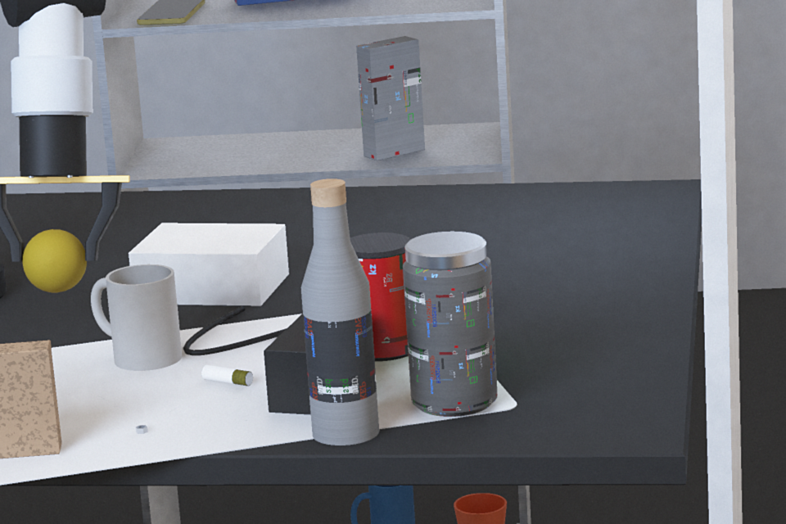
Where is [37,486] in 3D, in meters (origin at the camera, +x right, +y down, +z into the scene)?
(-0.650, 0.411, 4.292)

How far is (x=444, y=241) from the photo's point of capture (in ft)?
6.918

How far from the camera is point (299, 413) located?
2147 mm

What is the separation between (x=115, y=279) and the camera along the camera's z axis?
230.9 centimetres

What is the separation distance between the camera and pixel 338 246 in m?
2.029

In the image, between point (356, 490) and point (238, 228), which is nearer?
point (238, 228)

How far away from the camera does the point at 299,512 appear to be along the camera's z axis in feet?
13.463

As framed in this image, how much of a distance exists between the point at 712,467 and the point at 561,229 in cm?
70.0

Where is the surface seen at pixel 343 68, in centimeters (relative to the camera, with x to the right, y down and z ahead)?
(-10.6, -41.4, 502.0)

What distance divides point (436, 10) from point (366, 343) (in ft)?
4.896

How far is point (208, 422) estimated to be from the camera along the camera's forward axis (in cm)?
214.3

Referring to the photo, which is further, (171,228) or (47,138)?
(171,228)

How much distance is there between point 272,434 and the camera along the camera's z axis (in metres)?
2.104

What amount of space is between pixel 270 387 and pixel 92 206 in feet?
2.577

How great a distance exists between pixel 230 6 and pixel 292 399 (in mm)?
1557

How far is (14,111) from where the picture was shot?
2080 mm

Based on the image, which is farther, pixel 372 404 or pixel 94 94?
pixel 94 94
